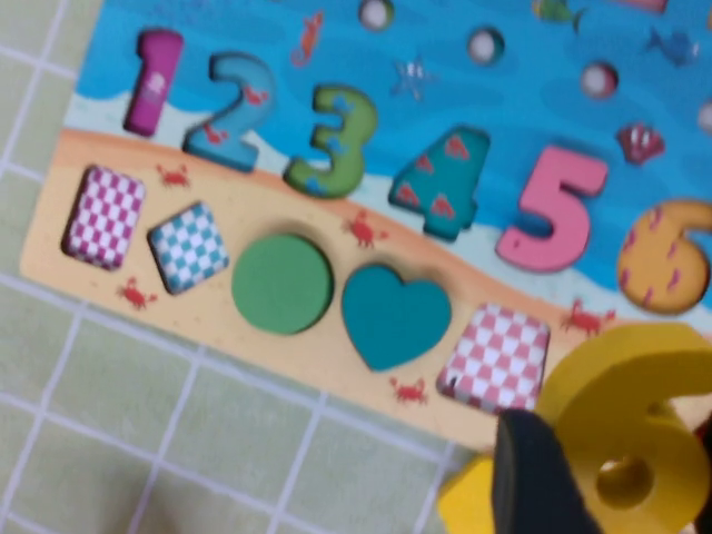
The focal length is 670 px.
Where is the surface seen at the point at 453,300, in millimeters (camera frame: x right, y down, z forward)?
(37, 9, 236)

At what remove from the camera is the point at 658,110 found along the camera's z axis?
0.231 meters

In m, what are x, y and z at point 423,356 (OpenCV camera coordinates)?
(0.027, 0.029, 0.236)

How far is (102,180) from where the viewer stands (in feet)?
0.821

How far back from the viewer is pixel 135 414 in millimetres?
254

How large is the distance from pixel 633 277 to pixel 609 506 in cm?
13.2

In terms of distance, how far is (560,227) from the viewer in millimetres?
226

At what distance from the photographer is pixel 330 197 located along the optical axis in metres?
0.239

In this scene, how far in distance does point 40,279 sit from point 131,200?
1.84 inches

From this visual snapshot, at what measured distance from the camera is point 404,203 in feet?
0.778

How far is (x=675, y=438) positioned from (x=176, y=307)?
18.1cm

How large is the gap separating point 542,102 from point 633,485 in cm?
15.1

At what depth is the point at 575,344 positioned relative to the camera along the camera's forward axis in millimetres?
232

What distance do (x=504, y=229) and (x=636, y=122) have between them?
57mm

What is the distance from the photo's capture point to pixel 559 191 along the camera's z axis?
0.226 metres

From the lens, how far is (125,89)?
0.248 meters

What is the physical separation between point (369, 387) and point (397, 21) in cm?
13.0

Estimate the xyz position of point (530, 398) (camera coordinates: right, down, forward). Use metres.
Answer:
(0.064, 0.043, 0.235)
